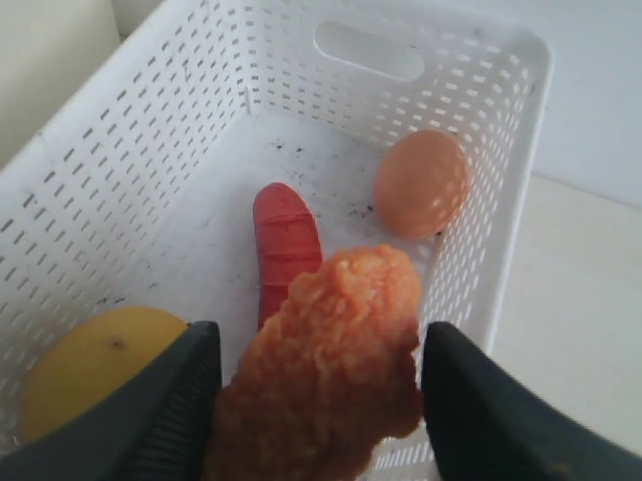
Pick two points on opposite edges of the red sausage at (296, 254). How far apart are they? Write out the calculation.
Real size ≈ 2.7 cm
Edge pixels: (258, 256), (321, 254)
Size in the image = √((321 - 258)² + (256 - 254)²) = 63 px
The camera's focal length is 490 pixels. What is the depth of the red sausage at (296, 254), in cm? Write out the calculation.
Depth = focal length × real size / size in the image = 490 × 2.7 / 63 = 21.0 cm
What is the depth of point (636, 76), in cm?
20.6
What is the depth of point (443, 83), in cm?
22.1
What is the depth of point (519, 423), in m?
0.075
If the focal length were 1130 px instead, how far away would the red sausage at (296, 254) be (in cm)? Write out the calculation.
Depth = focal length × real size / size in the image = 1130 × 2.7 / 63 = 48.4 cm
